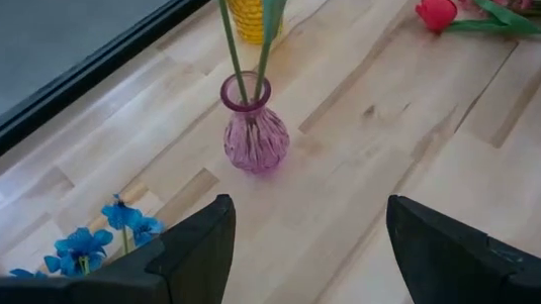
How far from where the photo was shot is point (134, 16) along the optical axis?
1.738 m

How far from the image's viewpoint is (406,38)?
39.8 centimetres

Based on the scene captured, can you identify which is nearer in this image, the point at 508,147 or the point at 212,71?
the point at 508,147

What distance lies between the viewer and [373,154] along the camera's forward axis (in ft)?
1.081

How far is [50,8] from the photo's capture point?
182.4cm

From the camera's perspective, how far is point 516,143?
32.1 cm

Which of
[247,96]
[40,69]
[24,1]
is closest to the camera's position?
[247,96]

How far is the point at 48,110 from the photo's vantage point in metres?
0.378

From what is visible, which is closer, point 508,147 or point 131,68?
point 508,147

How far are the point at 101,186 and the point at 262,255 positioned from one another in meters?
0.180

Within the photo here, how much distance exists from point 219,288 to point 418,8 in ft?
1.406

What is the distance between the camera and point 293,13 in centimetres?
43.3

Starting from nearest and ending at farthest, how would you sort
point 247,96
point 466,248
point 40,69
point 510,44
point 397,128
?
point 466,248, point 247,96, point 397,128, point 510,44, point 40,69

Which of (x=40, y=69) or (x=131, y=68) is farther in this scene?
(x=40, y=69)

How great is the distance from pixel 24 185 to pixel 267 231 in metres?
0.258

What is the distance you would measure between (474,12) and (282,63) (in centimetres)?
25.6

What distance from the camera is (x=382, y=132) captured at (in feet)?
1.115

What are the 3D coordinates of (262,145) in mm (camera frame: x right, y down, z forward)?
(-7, -5, 280)

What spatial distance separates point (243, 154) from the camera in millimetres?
285

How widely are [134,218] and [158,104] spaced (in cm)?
15.5

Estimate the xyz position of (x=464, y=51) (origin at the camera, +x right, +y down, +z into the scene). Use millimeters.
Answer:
(233, -122, 382)

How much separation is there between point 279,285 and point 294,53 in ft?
0.872

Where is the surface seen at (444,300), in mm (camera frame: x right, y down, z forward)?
(40, 34, 74)
